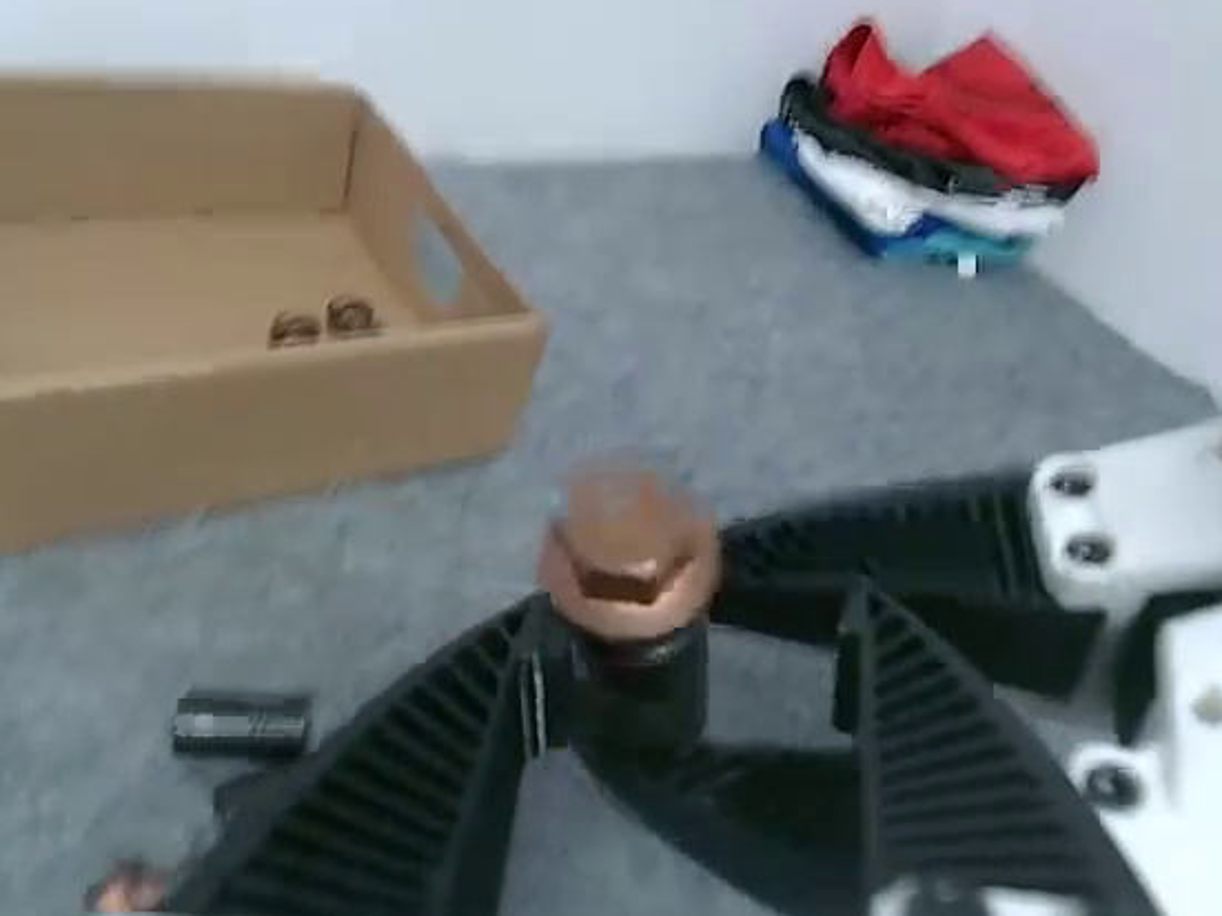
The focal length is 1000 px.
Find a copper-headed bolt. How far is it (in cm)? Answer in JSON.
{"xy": [628, 542], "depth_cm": 12.1}
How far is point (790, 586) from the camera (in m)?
0.146
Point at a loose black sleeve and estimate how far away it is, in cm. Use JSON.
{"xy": [242, 724], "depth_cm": 27.8}
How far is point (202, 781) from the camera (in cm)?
27.5
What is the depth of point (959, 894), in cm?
7.6
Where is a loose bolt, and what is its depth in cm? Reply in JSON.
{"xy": [125, 886], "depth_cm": 23.6}
